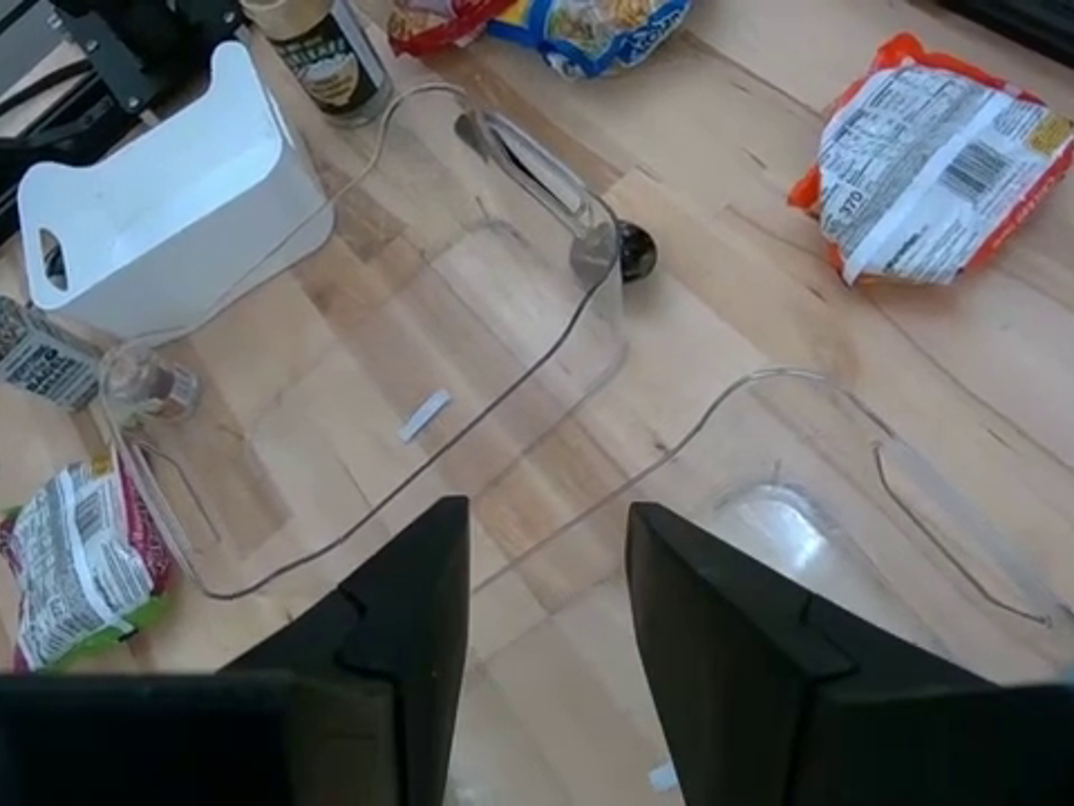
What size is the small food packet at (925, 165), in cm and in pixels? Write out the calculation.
Actual size ≈ 12.8 cm
Opposite edges: (837, 270), (999, 79)
Size in the image = √((999 - 837)² + (270 - 79)²) = 250 px
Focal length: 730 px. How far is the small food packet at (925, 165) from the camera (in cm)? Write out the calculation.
Distance from the camera = focal length × actual size / size in the image = 730 × 12.8 / 250 = 37.4 cm
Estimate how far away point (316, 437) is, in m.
0.46
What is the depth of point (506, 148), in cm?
49.2
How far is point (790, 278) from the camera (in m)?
0.40
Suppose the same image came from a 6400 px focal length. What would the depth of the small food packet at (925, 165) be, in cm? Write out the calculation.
Distance from the camera = focal length × actual size / size in the image = 6400 × 12.8 / 250 = 327.7 cm
